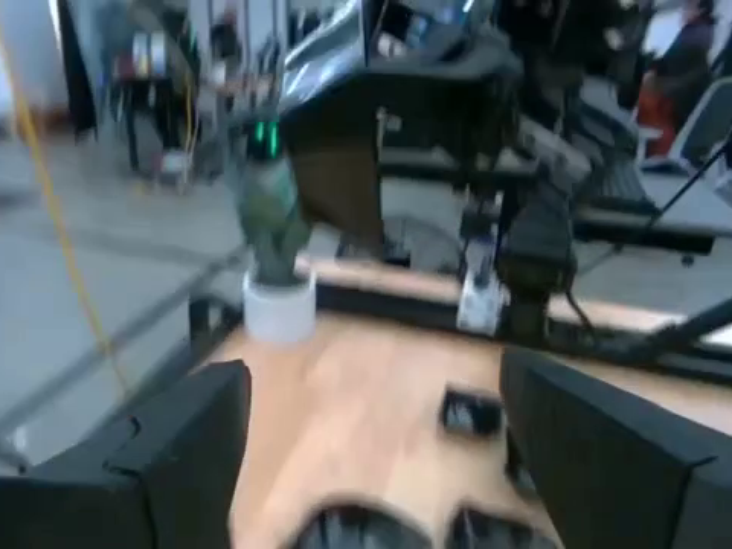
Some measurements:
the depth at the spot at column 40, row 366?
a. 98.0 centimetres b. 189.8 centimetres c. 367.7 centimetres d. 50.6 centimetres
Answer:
b. 189.8 centimetres
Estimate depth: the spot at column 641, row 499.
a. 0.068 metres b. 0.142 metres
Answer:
a. 0.068 metres
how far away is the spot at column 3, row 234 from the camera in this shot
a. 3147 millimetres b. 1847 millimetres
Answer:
a. 3147 millimetres
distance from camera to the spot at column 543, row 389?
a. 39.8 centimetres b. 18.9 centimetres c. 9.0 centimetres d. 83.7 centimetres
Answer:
c. 9.0 centimetres
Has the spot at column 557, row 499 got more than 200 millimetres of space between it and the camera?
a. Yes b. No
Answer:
b. No
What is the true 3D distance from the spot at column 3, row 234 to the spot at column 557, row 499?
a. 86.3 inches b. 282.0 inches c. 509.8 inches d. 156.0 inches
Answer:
d. 156.0 inches
